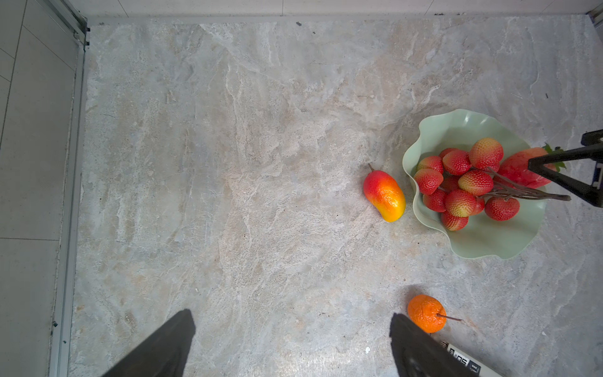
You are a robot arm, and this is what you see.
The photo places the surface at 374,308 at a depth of 13 in.
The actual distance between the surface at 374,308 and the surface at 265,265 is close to 7 in.
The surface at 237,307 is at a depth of 12 in.
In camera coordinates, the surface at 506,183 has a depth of 13 in.
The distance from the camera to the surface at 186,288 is 12 in.
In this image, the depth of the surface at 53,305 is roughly 12 in.
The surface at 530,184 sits 13 in from the camera.
